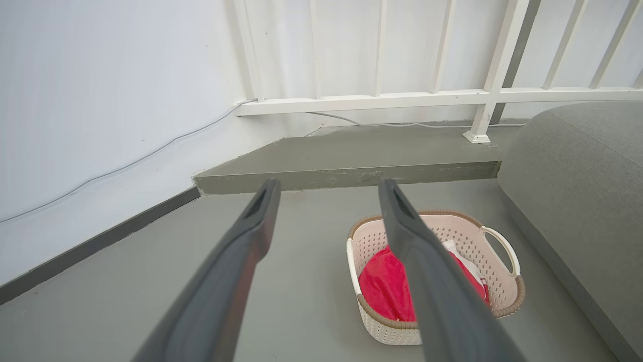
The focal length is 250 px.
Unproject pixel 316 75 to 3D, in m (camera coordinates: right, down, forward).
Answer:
(-0.014, -0.308, 0.771)

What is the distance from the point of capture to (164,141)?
0.69 m

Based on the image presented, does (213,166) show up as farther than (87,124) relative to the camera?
Yes

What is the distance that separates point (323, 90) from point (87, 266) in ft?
2.95

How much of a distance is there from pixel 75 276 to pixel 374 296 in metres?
0.76

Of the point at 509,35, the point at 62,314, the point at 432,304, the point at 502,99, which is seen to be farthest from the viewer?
the point at 502,99

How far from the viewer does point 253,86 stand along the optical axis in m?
0.78

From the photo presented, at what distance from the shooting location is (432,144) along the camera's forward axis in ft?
2.94

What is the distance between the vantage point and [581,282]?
1.353 ft

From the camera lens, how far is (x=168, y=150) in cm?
70.5

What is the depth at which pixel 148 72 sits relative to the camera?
0.60 m

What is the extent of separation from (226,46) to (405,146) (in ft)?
2.20

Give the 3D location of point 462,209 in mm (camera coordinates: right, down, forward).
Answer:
(420, 109, 719)

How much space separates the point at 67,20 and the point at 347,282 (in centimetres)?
80.6

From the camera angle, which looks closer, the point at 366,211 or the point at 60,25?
the point at 60,25

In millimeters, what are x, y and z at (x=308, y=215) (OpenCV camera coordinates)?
(-38, 129, 742)

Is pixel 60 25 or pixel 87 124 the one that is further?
pixel 87 124

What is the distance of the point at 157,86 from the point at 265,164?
37.4cm

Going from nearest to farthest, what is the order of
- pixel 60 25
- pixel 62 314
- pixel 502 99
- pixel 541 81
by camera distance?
pixel 60 25 < pixel 62 314 < pixel 502 99 < pixel 541 81

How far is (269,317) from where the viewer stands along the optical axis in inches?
20.10

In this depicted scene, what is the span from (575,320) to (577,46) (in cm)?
87.3

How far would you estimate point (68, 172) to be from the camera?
560mm

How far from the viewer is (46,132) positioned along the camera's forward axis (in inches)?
19.83
